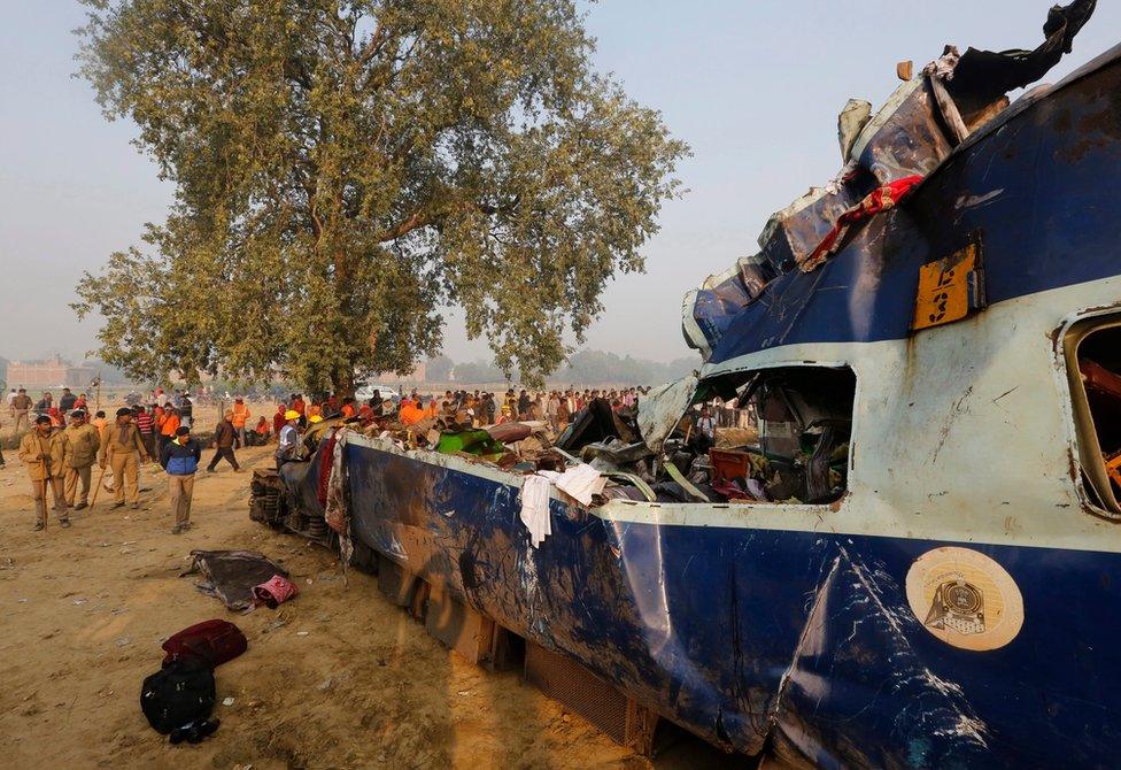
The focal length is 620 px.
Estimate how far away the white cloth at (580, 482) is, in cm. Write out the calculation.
Opposite edges: (564, 470), (601, 494)
Real span ≈ 21.6 cm
Span in pixels = √((601 − 564)² + (494 − 470)²) = 44 px
Distance = focal length × real span ÷ span in pixels = 620 × 21.6 ÷ 44 = 304.4 cm
